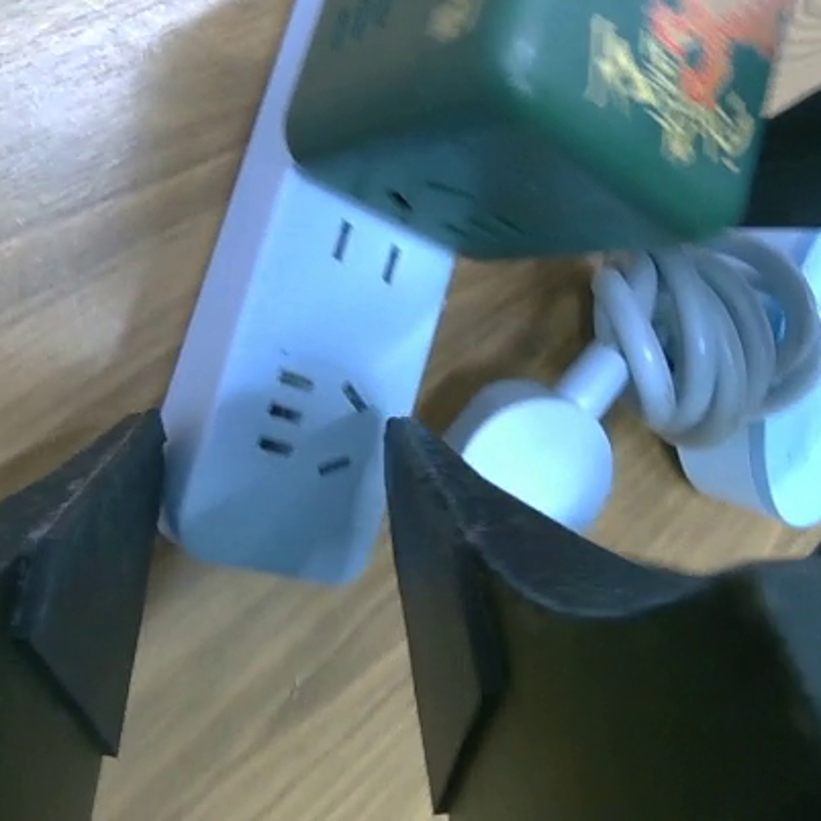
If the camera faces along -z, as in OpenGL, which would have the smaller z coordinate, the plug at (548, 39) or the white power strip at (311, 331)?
The white power strip.
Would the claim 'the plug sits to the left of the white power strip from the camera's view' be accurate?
No.
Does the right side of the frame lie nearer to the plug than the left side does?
Yes.
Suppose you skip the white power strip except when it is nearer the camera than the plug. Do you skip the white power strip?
Yes.
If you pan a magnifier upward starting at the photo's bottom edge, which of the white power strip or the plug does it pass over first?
The white power strip.
